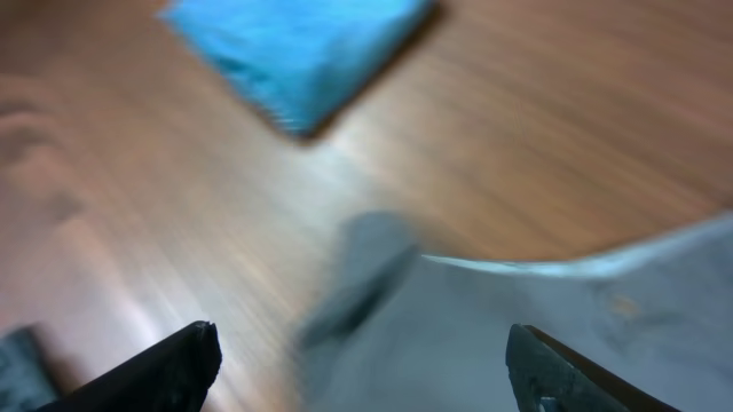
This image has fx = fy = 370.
Point <535, 340> vs point <458, 18>, which is nearer the lens? Return JSON. Answer: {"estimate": "point <535, 340>"}
Point <138, 369> vs point <442, 39>, which is nearer the lens? Return JSON. Answer: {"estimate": "point <138, 369>"}
Point <201, 177> vs point <596, 80>, which is nearer the lens? Return JSON. Answer: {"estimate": "point <596, 80>"}
From this vantage point, how far off is point <148, 245> in centimeters? Return JSON. Answer: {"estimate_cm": 38.7}
